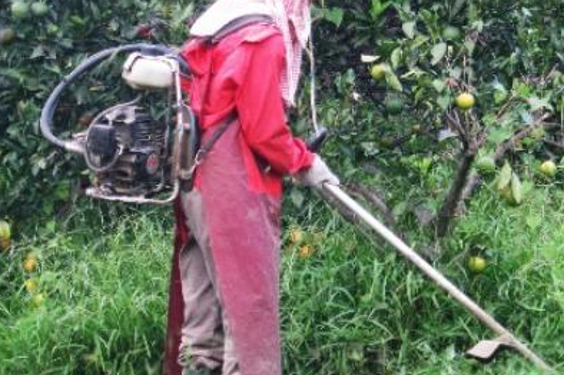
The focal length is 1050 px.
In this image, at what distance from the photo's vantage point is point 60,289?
4.19m

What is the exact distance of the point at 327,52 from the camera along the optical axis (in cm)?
452

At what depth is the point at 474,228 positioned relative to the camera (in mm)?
4147

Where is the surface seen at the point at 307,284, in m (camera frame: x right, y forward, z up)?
(0.10, 4.11, -0.38)

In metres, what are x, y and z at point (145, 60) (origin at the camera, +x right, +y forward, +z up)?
(-0.41, 3.22, 0.39)

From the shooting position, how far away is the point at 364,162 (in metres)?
4.30

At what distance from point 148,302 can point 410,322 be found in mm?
1006

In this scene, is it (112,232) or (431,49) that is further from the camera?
(112,232)

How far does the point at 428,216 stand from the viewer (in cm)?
407

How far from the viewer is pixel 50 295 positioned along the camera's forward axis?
167 inches

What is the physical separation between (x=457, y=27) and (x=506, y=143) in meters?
0.72

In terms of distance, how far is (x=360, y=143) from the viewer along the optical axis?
4.26 metres

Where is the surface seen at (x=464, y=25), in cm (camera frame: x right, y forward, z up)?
(77, 439, 68)

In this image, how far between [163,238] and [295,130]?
2.71 feet

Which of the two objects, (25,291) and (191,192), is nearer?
(191,192)

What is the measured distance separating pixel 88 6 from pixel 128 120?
167 cm

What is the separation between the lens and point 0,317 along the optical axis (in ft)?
14.3

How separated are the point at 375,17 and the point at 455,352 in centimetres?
139

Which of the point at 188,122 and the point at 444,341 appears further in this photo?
the point at 444,341

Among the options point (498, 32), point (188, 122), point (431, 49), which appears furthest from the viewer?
point (498, 32)

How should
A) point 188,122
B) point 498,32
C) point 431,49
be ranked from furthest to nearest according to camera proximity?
point 498,32 > point 431,49 > point 188,122

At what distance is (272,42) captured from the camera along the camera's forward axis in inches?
124

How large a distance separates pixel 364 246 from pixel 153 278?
84cm
